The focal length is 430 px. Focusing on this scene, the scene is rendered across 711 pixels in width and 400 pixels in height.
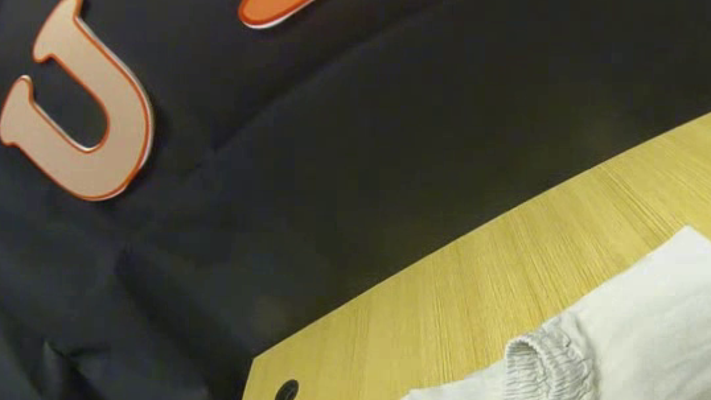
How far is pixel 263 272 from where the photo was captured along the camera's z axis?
0.59m

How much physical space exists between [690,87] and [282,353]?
75.5cm

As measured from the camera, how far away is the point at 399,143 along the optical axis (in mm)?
473

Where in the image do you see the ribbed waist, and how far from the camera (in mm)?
(551, 378), 222 mm

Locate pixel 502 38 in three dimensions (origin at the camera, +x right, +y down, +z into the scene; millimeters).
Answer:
(133, -195, 391)

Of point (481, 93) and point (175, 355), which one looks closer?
point (481, 93)

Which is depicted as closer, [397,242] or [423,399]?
[423,399]

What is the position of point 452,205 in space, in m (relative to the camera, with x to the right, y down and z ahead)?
(0.120, 0.007, 0.517)

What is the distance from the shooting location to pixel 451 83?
42.6 centimetres

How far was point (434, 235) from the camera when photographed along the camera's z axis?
54.7cm

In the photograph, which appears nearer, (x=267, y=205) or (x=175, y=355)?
(x=267, y=205)

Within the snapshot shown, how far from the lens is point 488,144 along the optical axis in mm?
465

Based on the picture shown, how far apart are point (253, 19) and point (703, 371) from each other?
51.6cm

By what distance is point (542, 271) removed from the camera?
40.5cm

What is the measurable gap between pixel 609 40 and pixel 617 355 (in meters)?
0.37

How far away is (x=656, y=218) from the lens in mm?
344

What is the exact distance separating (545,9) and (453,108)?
0.517ft

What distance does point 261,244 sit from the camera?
1.852 ft
